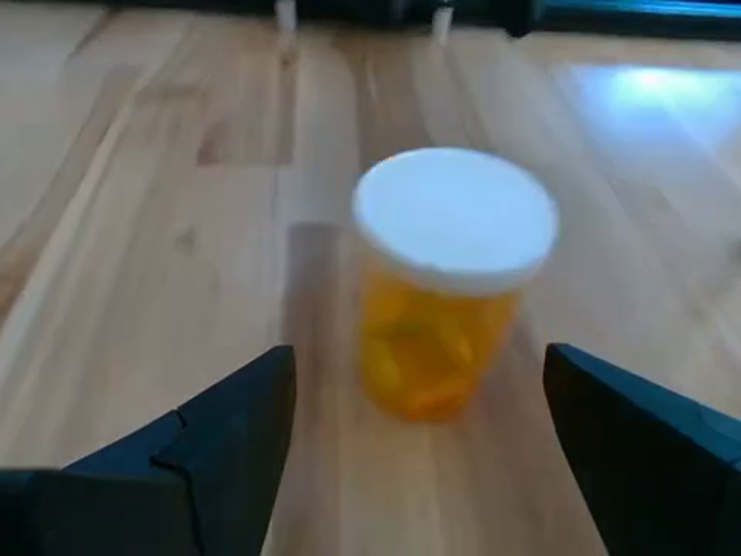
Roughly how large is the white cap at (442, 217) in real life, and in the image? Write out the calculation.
Physical span ≈ 4.5 cm
Endpoints: (354, 203), (555, 237)
Apparent span = √((555 - 354)² + (237 - 203)²) = 204 px
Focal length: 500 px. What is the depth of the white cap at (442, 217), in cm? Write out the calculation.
Distance = focal length × physical span / apparent span = 500 × 4.5 / 204 = 11.0 cm
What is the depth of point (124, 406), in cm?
14.1
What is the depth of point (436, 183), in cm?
12.0
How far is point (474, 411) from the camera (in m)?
0.149
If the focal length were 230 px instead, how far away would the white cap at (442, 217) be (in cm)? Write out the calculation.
Distance = focal length × physical span / apparent span = 230 × 4.5 / 204 = 5.1 cm
